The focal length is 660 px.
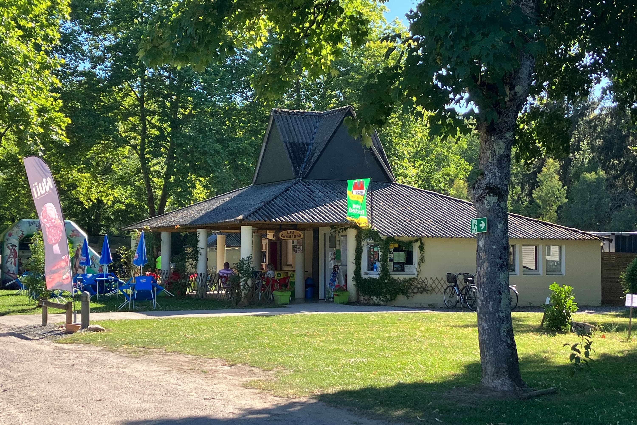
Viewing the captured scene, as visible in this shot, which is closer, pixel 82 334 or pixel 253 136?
pixel 82 334

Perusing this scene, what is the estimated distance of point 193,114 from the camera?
37031 millimetres

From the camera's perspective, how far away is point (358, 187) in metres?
21.9

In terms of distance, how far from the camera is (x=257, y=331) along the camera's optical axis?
14.7 m

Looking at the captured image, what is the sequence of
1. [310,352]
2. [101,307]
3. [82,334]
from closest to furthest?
[310,352]
[82,334]
[101,307]

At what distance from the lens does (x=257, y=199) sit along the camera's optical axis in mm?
24953

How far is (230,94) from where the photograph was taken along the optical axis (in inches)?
1484

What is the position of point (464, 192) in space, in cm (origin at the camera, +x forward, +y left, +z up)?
(6256, -1380, 185)

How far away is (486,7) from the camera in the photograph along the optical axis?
7.58 m

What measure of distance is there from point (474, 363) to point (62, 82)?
101 ft

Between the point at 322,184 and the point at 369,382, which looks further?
the point at 322,184

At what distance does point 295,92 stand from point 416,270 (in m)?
22.3

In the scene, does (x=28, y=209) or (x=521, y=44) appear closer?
(x=521, y=44)

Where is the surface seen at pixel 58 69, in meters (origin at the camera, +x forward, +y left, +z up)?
(33.50, 13.17, 7.23)

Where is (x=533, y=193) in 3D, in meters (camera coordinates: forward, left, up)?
(48.06, -15.56, 1.41)

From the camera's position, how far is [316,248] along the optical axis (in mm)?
26344

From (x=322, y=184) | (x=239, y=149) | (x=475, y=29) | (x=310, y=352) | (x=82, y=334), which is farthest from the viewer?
(x=239, y=149)

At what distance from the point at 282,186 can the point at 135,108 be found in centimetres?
1629

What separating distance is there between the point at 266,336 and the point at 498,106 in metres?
7.57

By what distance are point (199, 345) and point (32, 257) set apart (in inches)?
352

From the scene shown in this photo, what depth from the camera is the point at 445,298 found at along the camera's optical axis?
23406 millimetres

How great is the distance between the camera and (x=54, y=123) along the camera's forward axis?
87.3 ft

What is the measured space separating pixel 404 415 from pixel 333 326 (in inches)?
332
